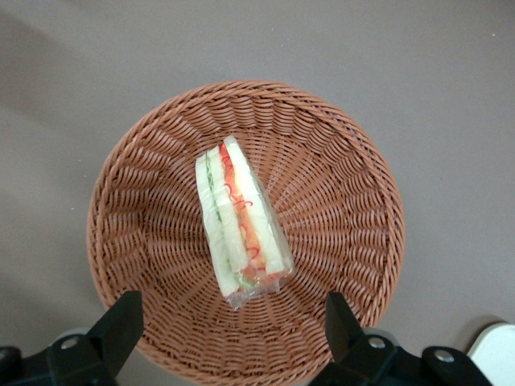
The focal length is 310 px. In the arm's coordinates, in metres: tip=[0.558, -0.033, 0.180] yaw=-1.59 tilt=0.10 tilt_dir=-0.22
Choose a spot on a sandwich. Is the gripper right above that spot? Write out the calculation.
Sandwich: at (241, 221)
Going straight down, the gripper lands at: (240, 269)
Gap right in the picture ≈ 0.001 m
Gap up in the picture ≈ 0.029 m
Picture right, in the arm's axes = (cos(yaw), sin(yaw)) = (cos(-1.59), sin(-1.59)) = (-0.019, -1.000)
Picture up, in the arm's axes = (-sin(yaw), cos(yaw)) = (1.000, -0.019)
Move = gap right · picture right + gap up · picture up = 0.001 · (-0.019, -1.000) + 0.029 · (1.000, -0.019) = (0.029, -0.002) m
New position = tip + move = (0.558, -0.033) + (0.029, -0.002) = (0.587, -0.035) m
Distance to move = √(0.029² + (-0.002)²) = 0.029 m
Lined up (within 0.02 m)? 0.029 ≥ 0.02, so no
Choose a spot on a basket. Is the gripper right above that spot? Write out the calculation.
Basket: at (338, 200)
Going straight down, the gripper lands at: (240, 269)
Gap right in the picture ≈ 0.099 m
Gap up in the picture ≈ 0.037 m
Picture right, in the arm's axes = (cos(yaw), sin(yaw)) = (cos(-1.59), sin(-1.59)) = (-0.019, -1.000)
Picture up, in the arm's axes = (-sin(yaw), cos(yaw)) = (1.000, -0.019)
Move = gap right · picture right + gap up · picture up = 0.099 · (-0.019, -1.000) + 0.037 · (1.000, -0.019) = (0.035, -0.100) m
New position = tip + move = (0.558, -0.033) + (0.035, -0.100) = (0.593, -0.133) m
Distance to move = √(0.035² + (-0.100)²) = 0.106 m
Lined up (within 0.02 m)? 0.106 ≥ 0.02, so no
